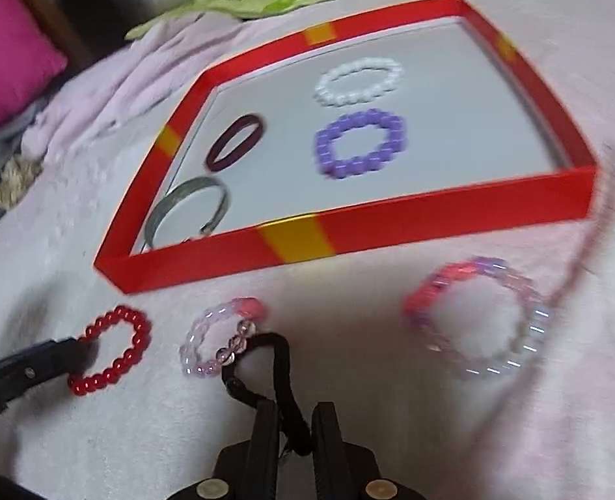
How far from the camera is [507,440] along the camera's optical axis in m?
0.108

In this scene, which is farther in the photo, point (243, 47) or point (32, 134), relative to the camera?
point (32, 134)

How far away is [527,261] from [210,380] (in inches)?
5.83

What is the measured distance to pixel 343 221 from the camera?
167 mm

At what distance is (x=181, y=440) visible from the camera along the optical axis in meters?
0.155

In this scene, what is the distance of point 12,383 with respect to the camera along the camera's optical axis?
0.155 metres

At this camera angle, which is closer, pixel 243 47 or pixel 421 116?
pixel 421 116

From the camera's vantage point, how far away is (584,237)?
5.69 inches

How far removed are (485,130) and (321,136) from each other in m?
0.097

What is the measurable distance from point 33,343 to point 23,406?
57 millimetres

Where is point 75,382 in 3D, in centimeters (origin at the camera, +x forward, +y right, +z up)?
(20.2, -14.0, -7.6)

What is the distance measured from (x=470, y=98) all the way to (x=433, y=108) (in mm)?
26

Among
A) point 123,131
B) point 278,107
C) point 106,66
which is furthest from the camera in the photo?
point 106,66

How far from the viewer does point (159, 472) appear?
0.488 feet

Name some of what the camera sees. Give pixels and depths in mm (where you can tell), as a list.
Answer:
- pink-and-clear bracelet (479, 317)
- black cord bracelet (278, 363)
- tray (414, 233): 169 mm
- pale pink bead bracelet (219, 343)

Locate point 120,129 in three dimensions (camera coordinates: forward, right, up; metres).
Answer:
(0.526, -0.271, 0.185)

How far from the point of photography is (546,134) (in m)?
0.186

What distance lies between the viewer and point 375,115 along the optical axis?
0.770 feet
